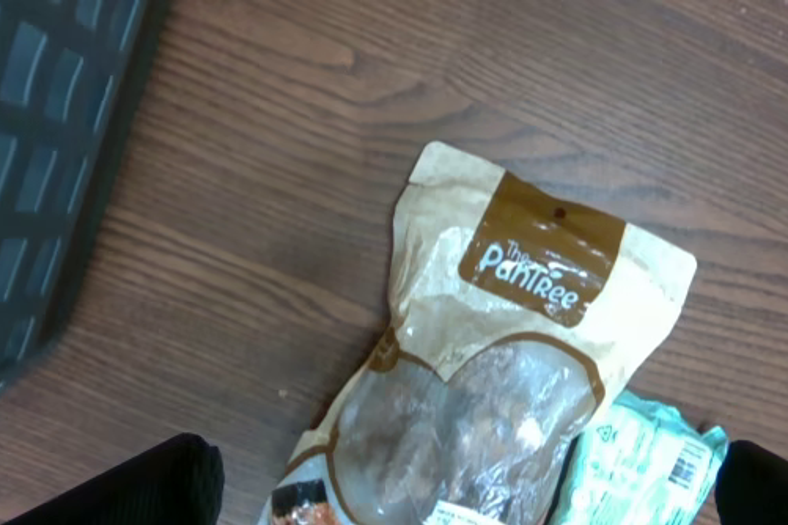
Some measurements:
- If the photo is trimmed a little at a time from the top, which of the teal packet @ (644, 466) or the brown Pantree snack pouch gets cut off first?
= the brown Pantree snack pouch
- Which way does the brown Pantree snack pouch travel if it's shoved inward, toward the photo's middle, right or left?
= left
